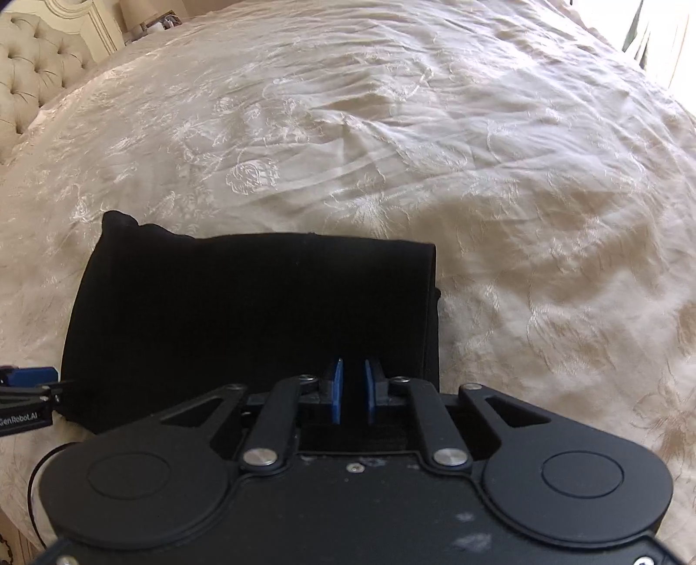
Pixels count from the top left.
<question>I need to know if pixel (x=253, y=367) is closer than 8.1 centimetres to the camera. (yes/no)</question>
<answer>no</answer>
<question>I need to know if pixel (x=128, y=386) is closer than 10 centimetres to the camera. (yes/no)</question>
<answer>no</answer>
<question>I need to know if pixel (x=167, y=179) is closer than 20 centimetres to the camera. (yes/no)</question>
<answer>no</answer>
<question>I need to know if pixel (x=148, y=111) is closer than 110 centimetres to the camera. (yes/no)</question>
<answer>yes</answer>
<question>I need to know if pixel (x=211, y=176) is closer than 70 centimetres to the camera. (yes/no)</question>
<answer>yes</answer>
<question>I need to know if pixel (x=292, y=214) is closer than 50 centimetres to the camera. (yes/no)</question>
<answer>yes</answer>
